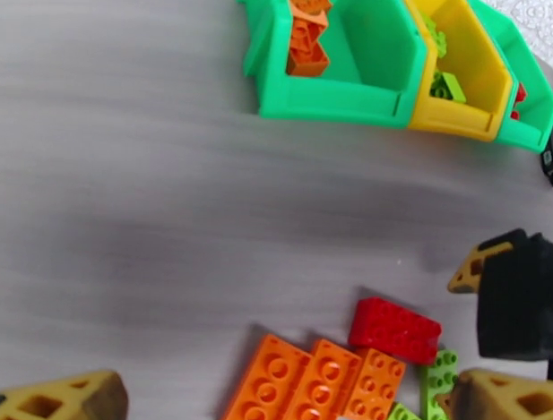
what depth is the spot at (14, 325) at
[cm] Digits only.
16.5
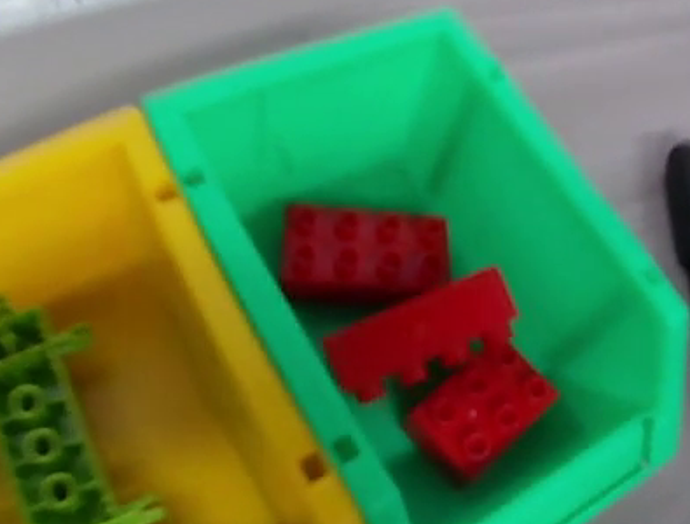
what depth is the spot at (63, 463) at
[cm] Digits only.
21.8
